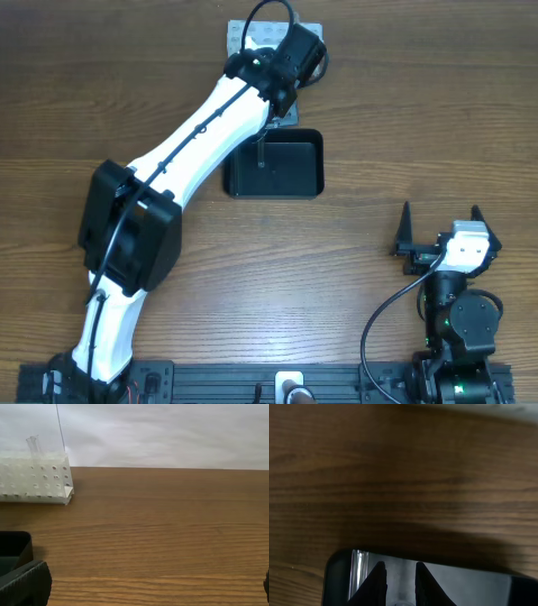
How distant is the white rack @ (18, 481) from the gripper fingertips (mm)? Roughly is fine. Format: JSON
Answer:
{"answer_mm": 438}
